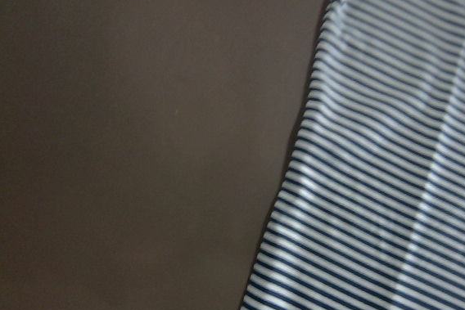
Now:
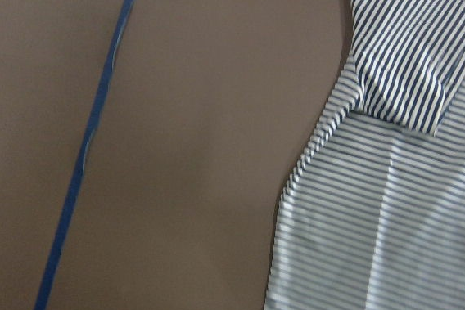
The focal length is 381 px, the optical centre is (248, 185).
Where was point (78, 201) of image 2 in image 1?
out of view
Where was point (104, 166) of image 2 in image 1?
out of view
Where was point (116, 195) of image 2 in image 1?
out of view
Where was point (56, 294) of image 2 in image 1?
out of view
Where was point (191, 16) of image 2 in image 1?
out of view
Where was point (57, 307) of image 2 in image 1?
out of view
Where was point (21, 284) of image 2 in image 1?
out of view
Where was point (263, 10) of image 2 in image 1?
out of view
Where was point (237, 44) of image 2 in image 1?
out of view
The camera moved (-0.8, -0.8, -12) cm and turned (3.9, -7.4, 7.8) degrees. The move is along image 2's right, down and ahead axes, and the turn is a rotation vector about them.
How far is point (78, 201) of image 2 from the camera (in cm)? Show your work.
In image 1: out of view, so can't triangulate
Estimated depth ≈ 33.4 cm
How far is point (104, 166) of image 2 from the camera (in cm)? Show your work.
In image 1: out of view, so can't triangulate
Estimated depth ≈ 33.8 cm
